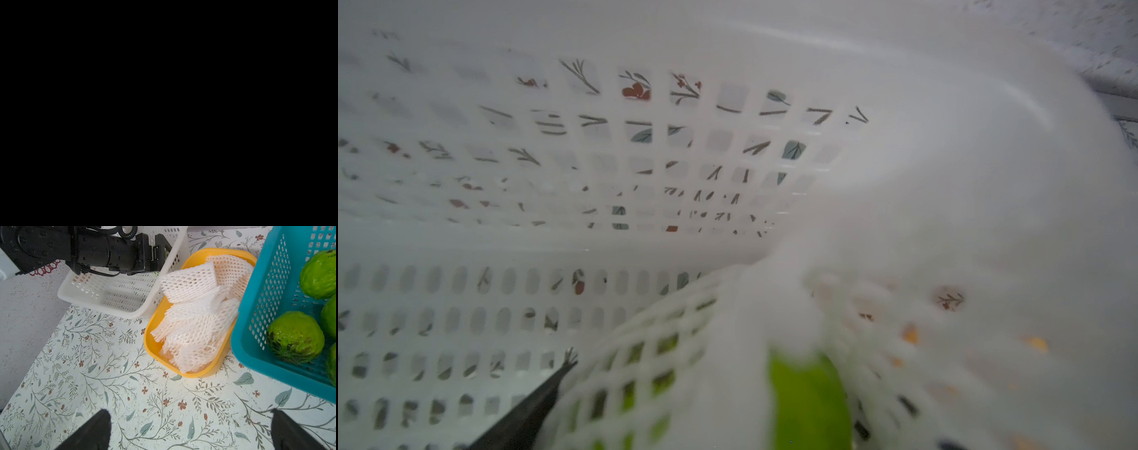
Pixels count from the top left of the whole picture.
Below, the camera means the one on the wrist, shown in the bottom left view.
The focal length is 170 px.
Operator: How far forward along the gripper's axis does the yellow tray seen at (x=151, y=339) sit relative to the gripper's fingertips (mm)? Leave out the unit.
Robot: 225
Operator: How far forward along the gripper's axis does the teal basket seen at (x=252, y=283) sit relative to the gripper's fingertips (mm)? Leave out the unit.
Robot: 176
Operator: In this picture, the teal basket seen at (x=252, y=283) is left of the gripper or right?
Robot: right
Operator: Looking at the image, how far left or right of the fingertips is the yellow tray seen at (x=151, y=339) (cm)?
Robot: 8.2 left
